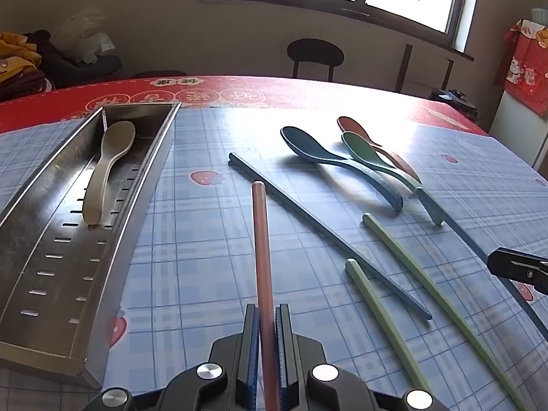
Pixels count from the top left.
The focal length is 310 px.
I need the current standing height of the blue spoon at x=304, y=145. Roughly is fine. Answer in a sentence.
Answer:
It's 2 cm tall.
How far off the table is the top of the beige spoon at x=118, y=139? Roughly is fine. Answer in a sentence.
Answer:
It reaches 2 cm.
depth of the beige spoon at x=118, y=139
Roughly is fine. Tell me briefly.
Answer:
27 cm from the camera.
